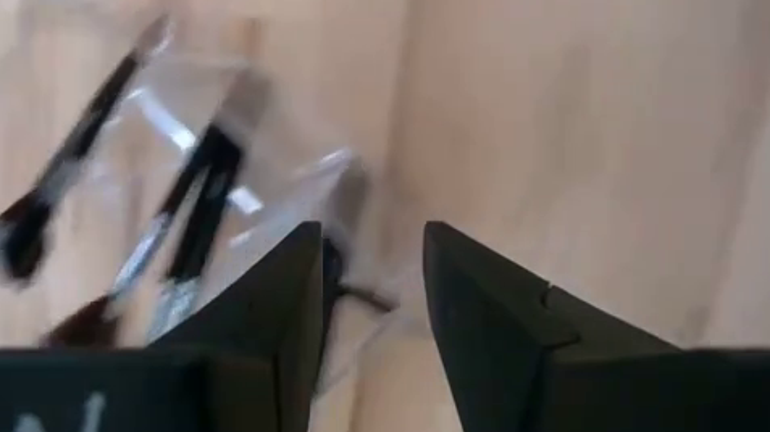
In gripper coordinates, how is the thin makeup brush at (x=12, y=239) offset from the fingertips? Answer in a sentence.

Using the gripper's own axes, the move from the fingertips to the thin makeup brush at (x=12, y=239) is 113 mm left, 27 mm down and 53 mm forward.

